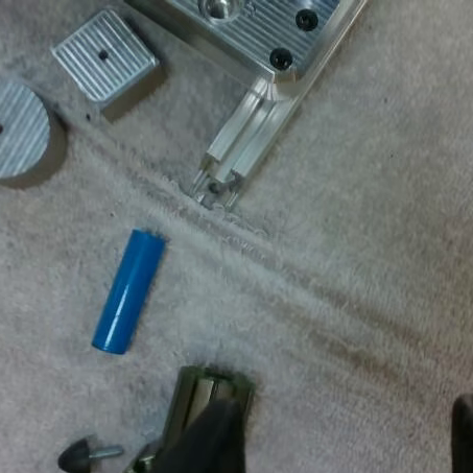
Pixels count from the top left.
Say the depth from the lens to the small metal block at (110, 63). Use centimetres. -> 31.8 cm
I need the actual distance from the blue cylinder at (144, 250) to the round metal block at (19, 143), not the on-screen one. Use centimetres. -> 7.8 cm
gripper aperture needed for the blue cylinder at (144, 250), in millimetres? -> 18 mm
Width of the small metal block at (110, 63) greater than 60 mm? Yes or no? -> no
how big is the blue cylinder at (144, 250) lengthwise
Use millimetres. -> 64 mm
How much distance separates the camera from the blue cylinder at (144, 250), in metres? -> 0.331 m
